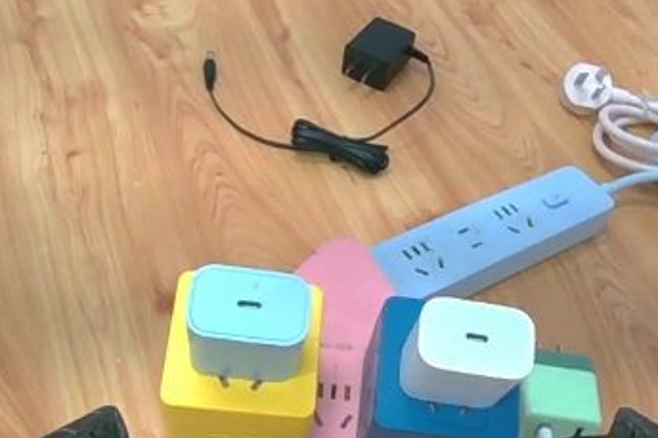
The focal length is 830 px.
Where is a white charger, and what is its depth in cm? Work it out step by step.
Location: (469, 343)
Edge pixels: (407, 345), (534, 363)
Size in pixels = √((534 - 407)² + (363 - 345)²) = 128 px
Real size ≈ 4.6 cm
Depth = focal length · real size / size in pixels = 830 · 4.6 / 128 = 29.8 cm
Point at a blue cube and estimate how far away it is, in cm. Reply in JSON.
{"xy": [408, 429], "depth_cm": 32.2}
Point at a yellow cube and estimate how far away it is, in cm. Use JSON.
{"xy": [228, 419], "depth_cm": 31.8}
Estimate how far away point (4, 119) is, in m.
0.511
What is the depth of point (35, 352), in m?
0.410
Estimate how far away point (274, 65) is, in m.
0.595
